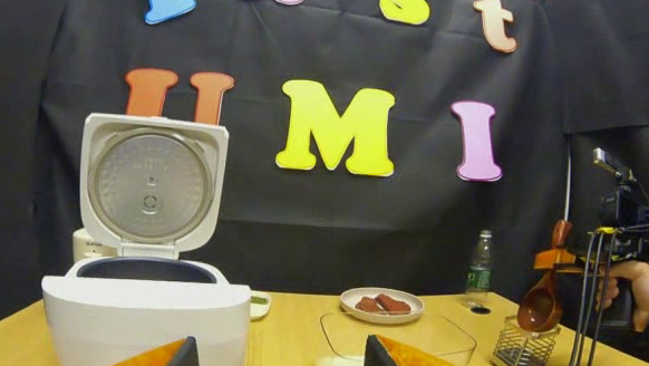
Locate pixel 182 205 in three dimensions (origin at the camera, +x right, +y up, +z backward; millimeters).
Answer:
(-227, -41, -538)

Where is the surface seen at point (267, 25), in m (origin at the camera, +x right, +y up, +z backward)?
(-0.162, 0.533, -0.954)

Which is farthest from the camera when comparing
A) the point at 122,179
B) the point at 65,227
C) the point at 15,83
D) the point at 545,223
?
the point at 545,223

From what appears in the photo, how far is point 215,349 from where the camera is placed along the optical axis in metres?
0.307

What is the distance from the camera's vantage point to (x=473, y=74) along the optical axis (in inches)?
40.00

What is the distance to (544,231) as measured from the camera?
1004 mm

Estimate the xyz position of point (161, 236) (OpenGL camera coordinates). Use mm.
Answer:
(-263, -97, -527)

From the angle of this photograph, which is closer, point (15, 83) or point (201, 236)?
point (201, 236)

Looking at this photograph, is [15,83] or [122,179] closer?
[122,179]

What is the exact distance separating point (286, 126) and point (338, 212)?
304 mm

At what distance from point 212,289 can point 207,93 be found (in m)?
0.741

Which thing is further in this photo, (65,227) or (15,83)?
(65,227)

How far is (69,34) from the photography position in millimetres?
808

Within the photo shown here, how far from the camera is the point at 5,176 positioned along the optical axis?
0.659 meters

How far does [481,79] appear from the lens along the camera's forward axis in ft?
3.330

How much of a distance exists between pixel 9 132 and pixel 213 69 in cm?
62.1

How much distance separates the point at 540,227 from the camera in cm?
100.4

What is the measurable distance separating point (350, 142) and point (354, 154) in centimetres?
4.0

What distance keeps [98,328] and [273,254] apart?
0.698 metres

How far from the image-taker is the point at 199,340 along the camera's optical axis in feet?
0.970

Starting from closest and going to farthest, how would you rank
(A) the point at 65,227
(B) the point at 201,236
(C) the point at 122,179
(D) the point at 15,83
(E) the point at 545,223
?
(C) the point at 122,179 < (B) the point at 201,236 < (D) the point at 15,83 < (A) the point at 65,227 < (E) the point at 545,223

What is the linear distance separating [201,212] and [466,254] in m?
0.822

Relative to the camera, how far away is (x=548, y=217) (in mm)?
1002
